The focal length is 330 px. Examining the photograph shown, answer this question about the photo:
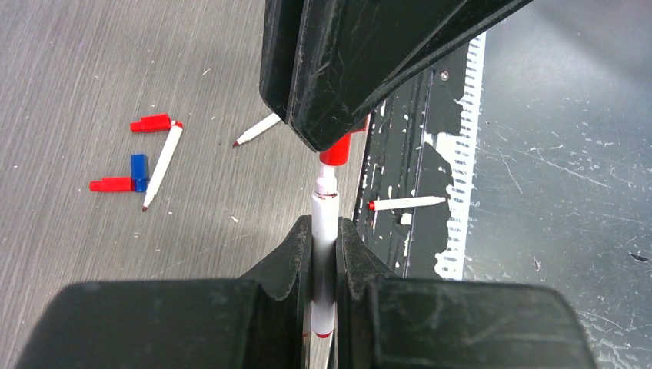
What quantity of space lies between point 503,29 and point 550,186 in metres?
0.208

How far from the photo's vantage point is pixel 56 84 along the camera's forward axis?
0.975ft

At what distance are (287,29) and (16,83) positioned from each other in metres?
0.342

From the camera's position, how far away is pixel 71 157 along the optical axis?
291mm

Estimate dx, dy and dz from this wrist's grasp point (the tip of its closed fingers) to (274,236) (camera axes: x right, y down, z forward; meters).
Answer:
(-0.047, 0.030, 0.171)

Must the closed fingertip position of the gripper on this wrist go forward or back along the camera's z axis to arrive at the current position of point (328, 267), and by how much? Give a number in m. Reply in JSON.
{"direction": "back", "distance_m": 0.061}

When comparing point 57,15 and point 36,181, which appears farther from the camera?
point 57,15

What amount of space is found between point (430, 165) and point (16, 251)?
1.286ft

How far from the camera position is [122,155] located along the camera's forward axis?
0.301 m

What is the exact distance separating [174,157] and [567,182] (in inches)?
17.82

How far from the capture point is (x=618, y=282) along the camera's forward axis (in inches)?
15.84

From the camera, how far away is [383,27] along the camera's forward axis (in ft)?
0.234

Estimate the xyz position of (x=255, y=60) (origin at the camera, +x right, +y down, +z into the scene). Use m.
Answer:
(-0.073, -0.131, 0.344)

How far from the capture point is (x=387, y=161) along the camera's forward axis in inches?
14.14

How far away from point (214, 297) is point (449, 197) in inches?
14.39

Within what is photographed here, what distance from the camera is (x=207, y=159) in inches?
12.51

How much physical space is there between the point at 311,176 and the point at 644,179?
450mm

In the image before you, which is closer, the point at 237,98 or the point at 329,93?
the point at 329,93

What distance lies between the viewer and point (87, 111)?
30.0 cm

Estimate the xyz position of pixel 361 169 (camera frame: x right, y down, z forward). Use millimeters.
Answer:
(38, -18, 352)

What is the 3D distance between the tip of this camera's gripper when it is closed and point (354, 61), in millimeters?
90

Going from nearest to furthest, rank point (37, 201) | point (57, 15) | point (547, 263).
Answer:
point (37, 201) < point (57, 15) < point (547, 263)

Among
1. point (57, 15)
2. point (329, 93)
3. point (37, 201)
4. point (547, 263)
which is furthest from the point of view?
point (547, 263)

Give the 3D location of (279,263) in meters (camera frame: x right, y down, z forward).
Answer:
(-0.013, 0.021, 0.090)

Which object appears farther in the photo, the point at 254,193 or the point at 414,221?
the point at 414,221

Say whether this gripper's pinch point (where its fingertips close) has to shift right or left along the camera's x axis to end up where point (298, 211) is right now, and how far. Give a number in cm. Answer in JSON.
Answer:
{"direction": "left", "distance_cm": 2.4}

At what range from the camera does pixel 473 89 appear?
39.7 cm
